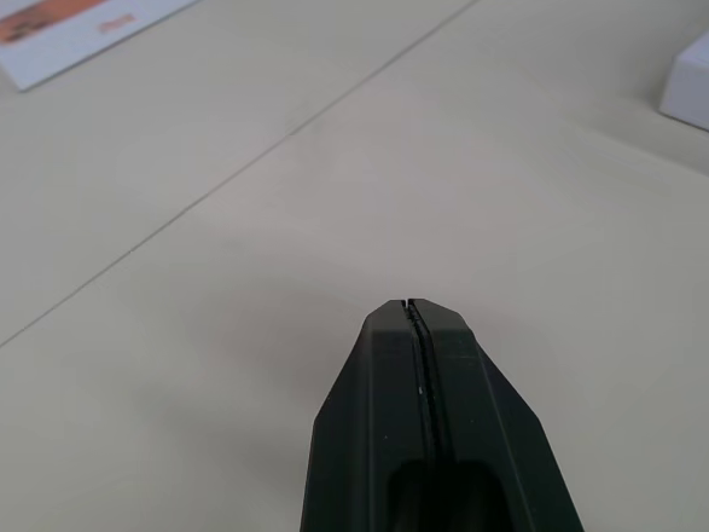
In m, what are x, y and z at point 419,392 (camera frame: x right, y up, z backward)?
(0.009, -0.017, -0.065)

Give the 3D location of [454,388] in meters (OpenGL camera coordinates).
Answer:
(0.014, -0.017, -0.064)

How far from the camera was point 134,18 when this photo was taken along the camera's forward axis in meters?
0.379

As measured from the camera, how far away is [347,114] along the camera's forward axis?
25.6cm

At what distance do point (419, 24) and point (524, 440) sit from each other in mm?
297

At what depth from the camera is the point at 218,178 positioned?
24.4 centimetres

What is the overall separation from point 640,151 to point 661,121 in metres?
0.023

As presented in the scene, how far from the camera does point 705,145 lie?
192mm

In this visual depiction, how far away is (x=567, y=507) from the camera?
0.055 metres

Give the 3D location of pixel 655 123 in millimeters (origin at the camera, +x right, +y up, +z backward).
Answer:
(132, 62, -205)

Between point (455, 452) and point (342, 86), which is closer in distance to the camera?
point (455, 452)

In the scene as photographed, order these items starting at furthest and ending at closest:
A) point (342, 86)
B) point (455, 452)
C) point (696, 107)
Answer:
point (342, 86)
point (696, 107)
point (455, 452)

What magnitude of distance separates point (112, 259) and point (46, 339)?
0.144 ft

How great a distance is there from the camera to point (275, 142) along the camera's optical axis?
254 millimetres

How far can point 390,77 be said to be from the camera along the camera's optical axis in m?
0.269

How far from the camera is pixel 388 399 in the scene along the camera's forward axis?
0.064 meters

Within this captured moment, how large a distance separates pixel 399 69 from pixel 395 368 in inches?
9.54

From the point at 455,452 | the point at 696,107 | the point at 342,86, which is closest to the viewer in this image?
the point at 455,452

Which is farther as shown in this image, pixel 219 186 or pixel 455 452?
pixel 219 186

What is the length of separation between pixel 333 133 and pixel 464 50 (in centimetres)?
9.5

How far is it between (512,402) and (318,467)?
2.7 cm

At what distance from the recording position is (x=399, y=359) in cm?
7.0

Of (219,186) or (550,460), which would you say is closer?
(550,460)
